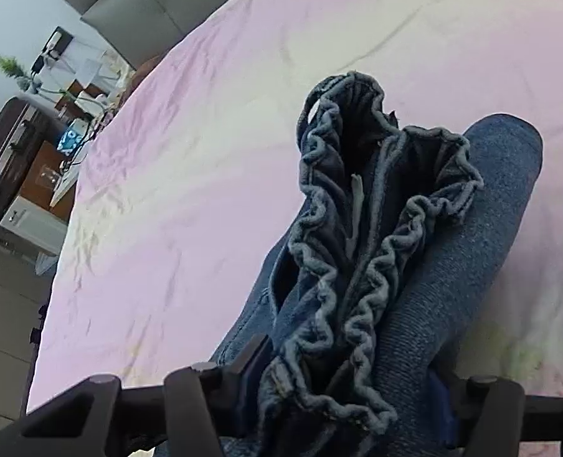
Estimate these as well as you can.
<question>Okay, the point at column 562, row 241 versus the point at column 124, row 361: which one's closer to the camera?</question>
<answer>point at column 562, row 241</answer>
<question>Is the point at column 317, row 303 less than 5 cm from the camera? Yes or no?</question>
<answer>No.</answer>
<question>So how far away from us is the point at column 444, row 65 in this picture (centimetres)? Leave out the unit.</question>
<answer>39.5</answer>
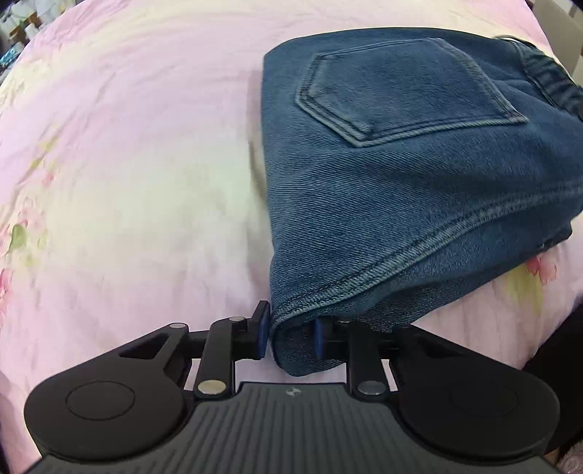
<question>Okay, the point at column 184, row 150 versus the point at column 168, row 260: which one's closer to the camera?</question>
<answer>point at column 168, row 260</answer>
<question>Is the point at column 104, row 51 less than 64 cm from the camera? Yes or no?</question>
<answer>Yes.</answer>
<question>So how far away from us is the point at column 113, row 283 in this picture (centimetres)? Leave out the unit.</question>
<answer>16.2</answer>
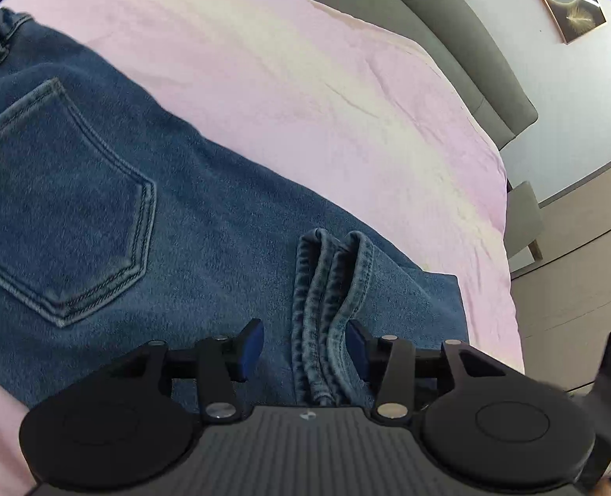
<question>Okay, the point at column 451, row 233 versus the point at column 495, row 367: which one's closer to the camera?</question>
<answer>point at column 495, row 367</answer>
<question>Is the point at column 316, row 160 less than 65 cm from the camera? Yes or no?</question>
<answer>Yes.</answer>
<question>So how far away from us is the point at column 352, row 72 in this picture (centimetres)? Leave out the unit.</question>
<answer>54.8</answer>
